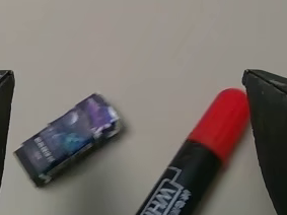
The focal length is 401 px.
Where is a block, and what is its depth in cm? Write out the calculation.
Position in the image: (70, 138)
Opposite edges: (24, 169), (113, 107)
Size in pixels = √((113 − 24)² + (169 − 107)²) = 108 px
Actual size ≈ 4.2 cm
Depth = focal length × actual size / size in pixels = 401 × 4.2 / 108 = 15.6 cm
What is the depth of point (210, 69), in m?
0.180
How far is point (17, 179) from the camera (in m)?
0.162
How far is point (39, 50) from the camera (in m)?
0.191
